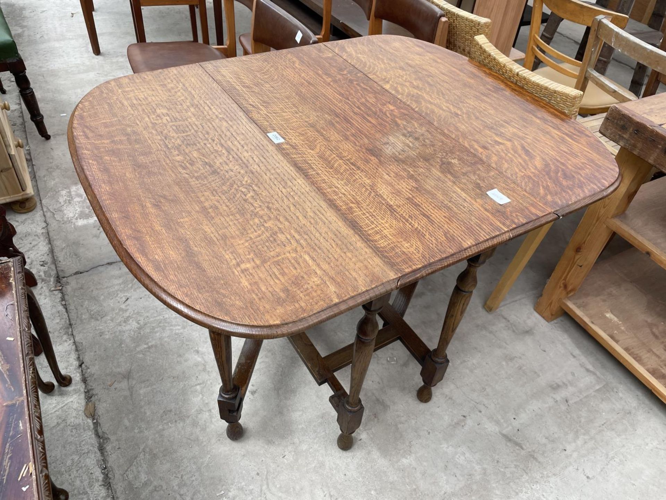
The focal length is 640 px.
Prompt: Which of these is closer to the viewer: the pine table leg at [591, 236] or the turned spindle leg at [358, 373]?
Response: the turned spindle leg

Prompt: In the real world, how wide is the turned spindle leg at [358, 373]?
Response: 0.04 m

